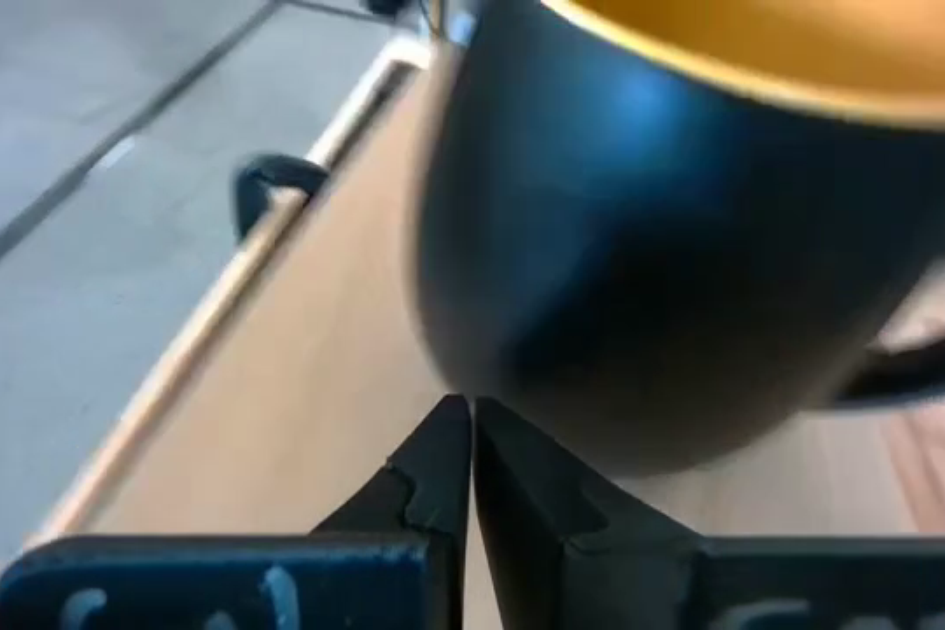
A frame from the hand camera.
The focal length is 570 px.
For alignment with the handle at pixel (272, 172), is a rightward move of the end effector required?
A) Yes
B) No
B) No
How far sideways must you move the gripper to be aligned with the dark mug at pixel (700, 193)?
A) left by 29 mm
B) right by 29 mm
B) right by 29 mm
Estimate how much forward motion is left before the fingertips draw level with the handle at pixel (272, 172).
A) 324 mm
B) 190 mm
A) 324 mm
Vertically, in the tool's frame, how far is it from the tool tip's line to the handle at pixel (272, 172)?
Up by 17 mm
